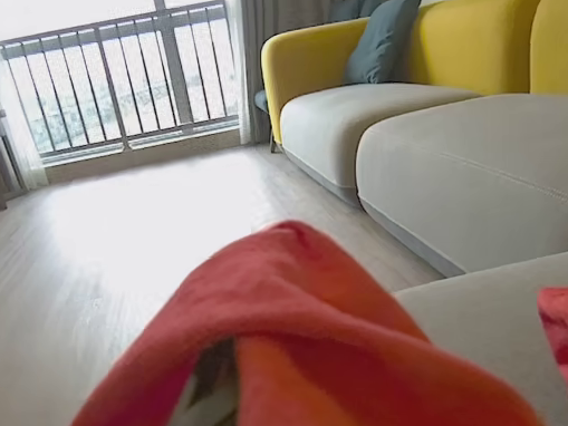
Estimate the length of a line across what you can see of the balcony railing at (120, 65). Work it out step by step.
Actual size ≈ 80.8 cm
Edge pixels: (111, 20), (136, 145)
Size in the image = √((136 − 111)² + (145 − 20)²) = 127 px
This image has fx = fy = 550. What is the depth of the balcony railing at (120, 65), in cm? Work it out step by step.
Distance from the camera = focal length × actual size ÷ size in the image = 550 × 80.8 ÷ 127 = 349.9 cm
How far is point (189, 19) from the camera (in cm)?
357.5
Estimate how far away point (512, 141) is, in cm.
110.1
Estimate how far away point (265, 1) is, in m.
3.390
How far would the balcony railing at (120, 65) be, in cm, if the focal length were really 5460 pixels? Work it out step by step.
Distance from the camera = focal length × actual size ÷ size in the image = 5460 × 80.8 ÷ 127 = 3473.8 cm
